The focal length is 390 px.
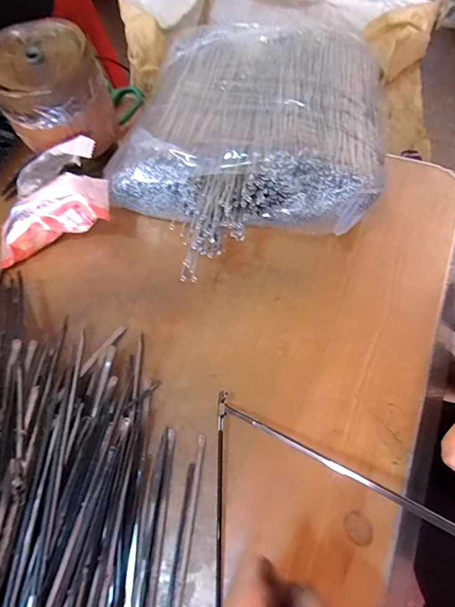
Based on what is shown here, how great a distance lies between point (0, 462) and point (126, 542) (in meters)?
0.094

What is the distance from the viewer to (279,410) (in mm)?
284

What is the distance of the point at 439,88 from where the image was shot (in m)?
1.377

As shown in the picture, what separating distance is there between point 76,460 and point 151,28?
0.441m

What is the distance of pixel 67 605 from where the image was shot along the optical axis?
0.219 metres

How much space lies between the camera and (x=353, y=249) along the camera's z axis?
342mm

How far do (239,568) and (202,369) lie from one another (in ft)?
0.448

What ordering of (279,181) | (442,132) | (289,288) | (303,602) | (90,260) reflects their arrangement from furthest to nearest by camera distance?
(442,132) > (90,260) > (289,288) > (279,181) > (303,602)

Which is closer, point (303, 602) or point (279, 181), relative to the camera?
point (303, 602)

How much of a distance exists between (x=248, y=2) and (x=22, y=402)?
52.8 cm

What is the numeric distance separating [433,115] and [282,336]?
1379 mm

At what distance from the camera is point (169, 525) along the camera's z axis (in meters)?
0.254

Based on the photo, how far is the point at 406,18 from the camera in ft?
1.323

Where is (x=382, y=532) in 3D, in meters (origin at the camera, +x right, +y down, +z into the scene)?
(0.102, 0.151, 0.241)

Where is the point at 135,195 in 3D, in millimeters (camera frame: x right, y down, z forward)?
(-77, -90, 340)

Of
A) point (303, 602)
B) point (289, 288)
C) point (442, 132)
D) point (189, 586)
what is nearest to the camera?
point (303, 602)

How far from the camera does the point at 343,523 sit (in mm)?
246

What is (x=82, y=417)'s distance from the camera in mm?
264

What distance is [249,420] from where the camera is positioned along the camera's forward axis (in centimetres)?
25.9

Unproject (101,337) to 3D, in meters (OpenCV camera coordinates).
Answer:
(-0.103, 0.028, 0.322)

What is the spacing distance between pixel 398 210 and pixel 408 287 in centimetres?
7.7

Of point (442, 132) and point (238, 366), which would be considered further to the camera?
point (442, 132)

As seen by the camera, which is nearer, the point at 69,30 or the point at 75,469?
the point at 75,469
